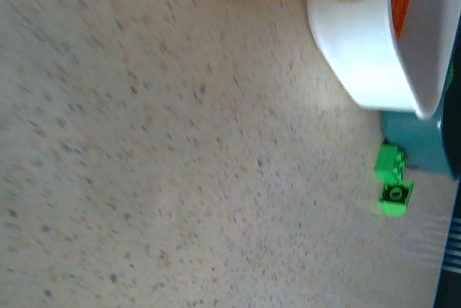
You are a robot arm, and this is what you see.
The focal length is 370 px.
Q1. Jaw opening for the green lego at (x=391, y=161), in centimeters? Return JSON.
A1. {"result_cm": 3.1}

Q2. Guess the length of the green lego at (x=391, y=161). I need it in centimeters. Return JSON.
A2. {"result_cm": 4.4}

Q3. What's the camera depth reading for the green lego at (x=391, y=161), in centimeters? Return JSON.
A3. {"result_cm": 39.0}

